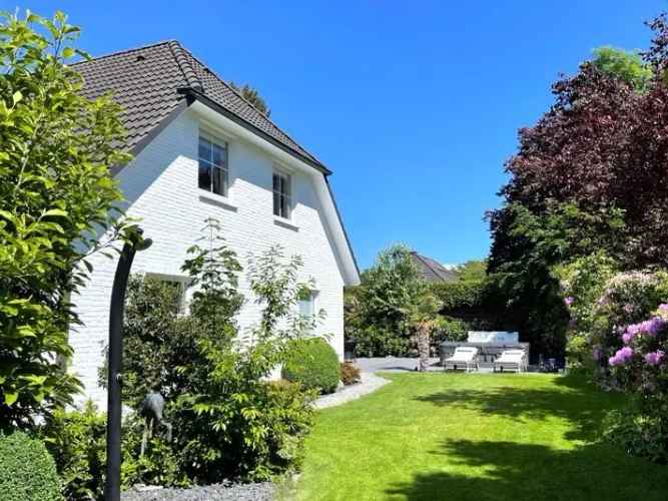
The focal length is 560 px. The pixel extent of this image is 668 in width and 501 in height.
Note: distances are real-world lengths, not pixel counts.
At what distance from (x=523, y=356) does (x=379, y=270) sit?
378 inches

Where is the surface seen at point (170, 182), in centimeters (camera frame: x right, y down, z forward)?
(-300, -124, 1038)

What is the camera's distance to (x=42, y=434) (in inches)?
183

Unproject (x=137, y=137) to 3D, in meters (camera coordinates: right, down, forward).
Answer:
(-3.12, -1.79, 8.98)

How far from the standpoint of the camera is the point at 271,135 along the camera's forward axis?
13.3 metres

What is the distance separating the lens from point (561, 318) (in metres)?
21.2

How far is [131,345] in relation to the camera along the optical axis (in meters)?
6.82

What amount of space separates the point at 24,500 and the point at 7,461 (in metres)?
0.32

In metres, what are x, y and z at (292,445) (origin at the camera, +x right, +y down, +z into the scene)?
(-0.52, 2.46, 7.09)

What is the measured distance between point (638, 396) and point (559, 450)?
4.76ft

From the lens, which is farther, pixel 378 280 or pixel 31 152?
pixel 378 280

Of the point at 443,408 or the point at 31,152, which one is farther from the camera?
the point at 443,408

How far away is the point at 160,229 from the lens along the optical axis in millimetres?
10062

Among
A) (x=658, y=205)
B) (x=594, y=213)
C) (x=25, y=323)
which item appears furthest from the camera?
(x=594, y=213)

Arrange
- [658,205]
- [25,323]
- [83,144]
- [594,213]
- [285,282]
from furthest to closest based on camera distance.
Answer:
[594,213]
[658,205]
[285,282]
[83,144]
[25,323]

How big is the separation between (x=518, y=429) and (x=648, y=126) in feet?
18.0

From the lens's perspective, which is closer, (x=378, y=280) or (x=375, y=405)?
(x=375, y=405)

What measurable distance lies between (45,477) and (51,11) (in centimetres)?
385

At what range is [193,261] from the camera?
7.25m

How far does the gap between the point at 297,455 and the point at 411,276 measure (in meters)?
21.5

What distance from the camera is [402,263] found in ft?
92.5

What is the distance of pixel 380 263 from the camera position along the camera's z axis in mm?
28449

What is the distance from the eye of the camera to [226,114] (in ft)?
36.8
